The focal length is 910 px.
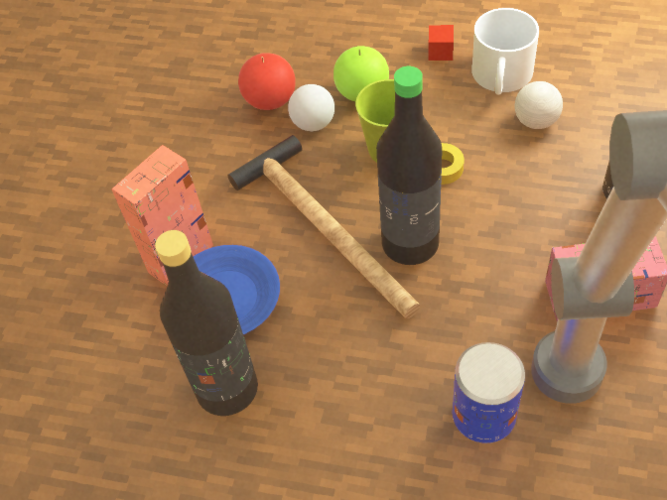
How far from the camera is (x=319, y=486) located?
1.02m

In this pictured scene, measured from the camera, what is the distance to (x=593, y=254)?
812 millimetres

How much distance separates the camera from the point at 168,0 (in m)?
1.52

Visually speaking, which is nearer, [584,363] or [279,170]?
[584,363]

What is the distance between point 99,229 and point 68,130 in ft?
0.66

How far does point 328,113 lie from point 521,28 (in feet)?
1.06

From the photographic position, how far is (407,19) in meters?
1.45

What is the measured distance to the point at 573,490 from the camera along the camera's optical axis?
3.274 feet

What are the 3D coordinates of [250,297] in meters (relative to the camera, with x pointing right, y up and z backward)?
(-0.106, -0.060, -1.170)

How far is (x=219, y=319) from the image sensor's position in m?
0.93

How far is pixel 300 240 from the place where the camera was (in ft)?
4.00

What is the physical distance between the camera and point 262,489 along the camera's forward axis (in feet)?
3.37

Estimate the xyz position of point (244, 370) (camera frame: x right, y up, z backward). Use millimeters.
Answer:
(-100, -136, -1033)

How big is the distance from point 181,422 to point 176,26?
0.70 m

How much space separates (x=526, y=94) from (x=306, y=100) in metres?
0.31

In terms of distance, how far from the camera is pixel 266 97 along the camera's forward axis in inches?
51.65

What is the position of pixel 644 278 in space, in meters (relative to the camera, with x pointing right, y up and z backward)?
(0.364, -0.033, -1.059)

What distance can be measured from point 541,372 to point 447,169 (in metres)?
0.33

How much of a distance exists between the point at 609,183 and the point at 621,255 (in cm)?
43.9
